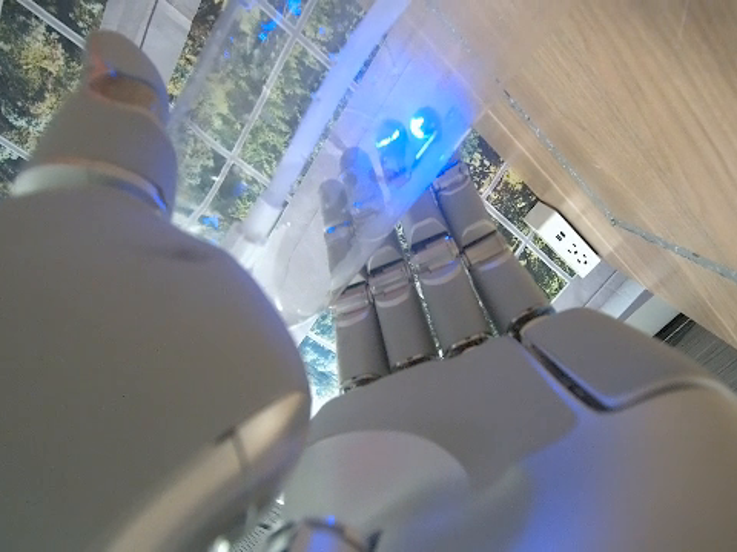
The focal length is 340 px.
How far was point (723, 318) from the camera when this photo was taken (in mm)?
334

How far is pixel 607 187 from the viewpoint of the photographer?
30.5 cm

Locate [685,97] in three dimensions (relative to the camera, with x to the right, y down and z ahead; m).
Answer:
(0.143, -0.074, 0.142)

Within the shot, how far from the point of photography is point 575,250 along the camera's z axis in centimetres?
61.1

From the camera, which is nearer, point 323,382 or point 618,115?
point 618,115

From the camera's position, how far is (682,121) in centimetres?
15.5

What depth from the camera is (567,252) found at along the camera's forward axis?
2.015 feet

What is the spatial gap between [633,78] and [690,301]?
362 mm

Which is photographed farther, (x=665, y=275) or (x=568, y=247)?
(x=568, y=247)

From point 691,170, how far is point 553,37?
0.348 ft

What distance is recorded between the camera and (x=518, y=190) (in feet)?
2.071

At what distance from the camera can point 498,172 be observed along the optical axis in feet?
2.029

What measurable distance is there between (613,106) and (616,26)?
62 mm

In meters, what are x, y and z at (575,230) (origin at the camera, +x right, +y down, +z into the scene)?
(0.383, -0.077, 0.599)

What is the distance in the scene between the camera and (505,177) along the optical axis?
0.622 m

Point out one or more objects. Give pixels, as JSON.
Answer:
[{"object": "clear bottle", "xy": [281, 146]}]

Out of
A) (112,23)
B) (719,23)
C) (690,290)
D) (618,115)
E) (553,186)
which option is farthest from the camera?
(112,23)

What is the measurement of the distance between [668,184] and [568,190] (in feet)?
0.746
